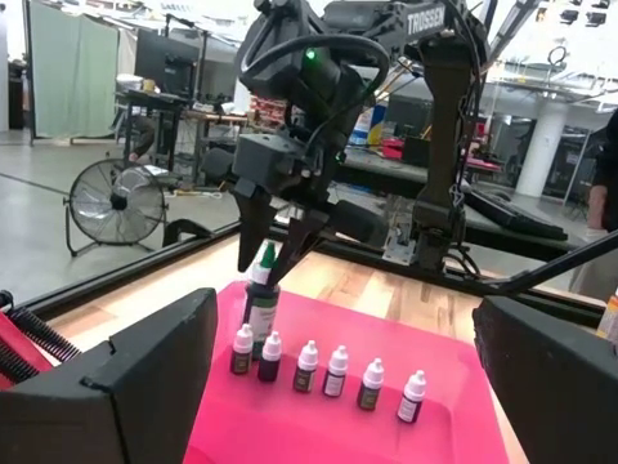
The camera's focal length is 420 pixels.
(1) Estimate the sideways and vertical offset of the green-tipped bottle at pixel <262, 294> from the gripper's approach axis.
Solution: It's 2.4 in left and 5.5 in down in the gripper's frame.
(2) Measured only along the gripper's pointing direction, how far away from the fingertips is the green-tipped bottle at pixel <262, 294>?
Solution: 10.8 in or so.
